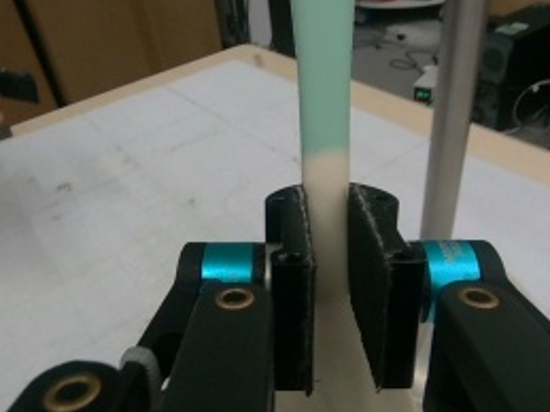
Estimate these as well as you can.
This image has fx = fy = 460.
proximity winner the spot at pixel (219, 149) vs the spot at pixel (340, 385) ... The spot at pixel (340, 385)
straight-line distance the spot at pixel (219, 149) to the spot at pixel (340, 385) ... 17.5 inches
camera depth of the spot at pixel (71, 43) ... 69.9 inches
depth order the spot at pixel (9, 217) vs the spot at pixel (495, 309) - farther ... The spot at pixel (9, 217)
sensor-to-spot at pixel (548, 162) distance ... 17.0 inches
